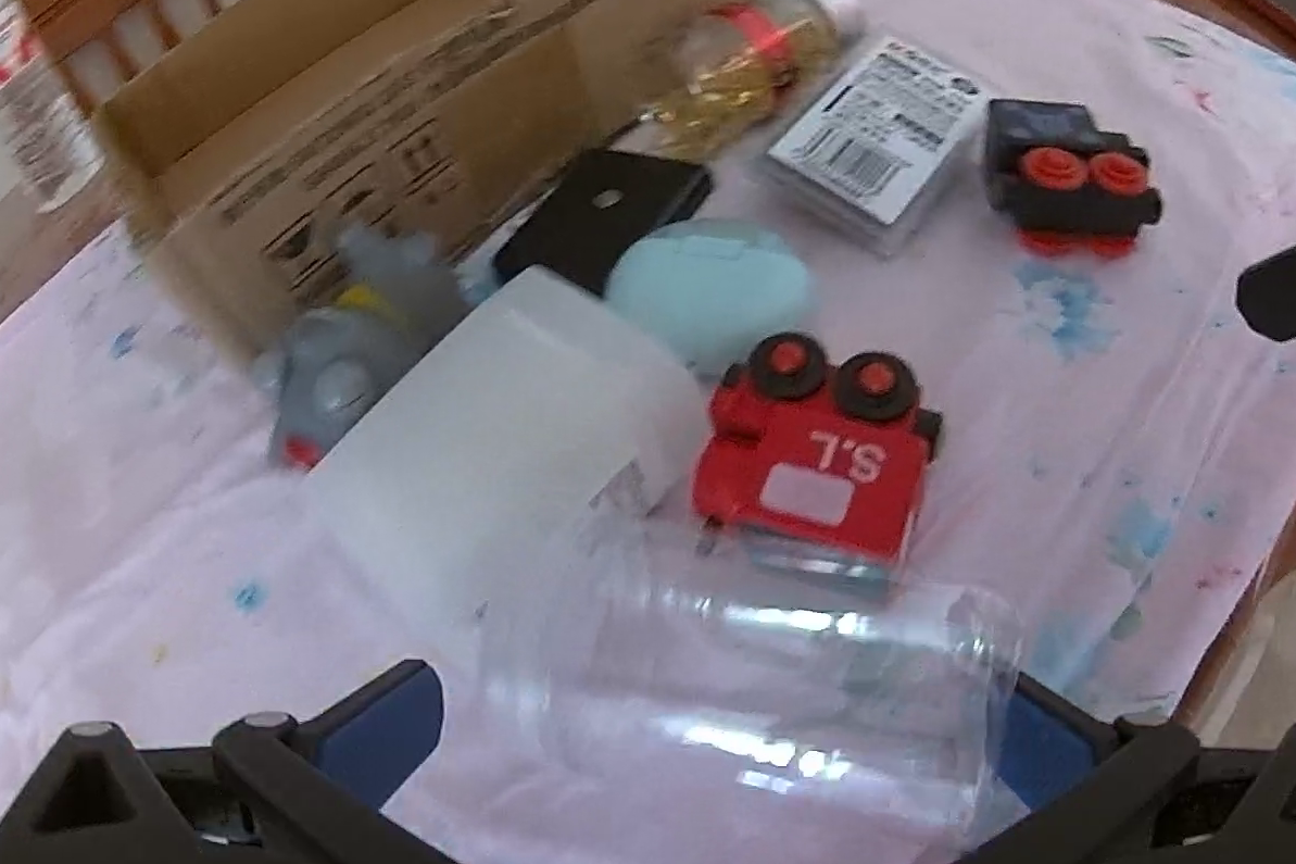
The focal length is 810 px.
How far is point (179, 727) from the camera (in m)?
0.185
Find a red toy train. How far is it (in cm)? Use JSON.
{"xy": [814, 463], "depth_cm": 17.0}
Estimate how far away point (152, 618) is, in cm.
20.5
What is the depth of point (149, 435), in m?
0.249
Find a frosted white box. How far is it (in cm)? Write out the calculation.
Location: (499, 442)
Endpoints: (378, 587), (643, 334)
Size in pixels = √((643 - 378)² + (587 - 334)²) = 366 px
Actual size ≈ 8.0 cm
Depth = focal length · actual size / size in pixels = 810 · 8.0 / 366 = 17.7 cm
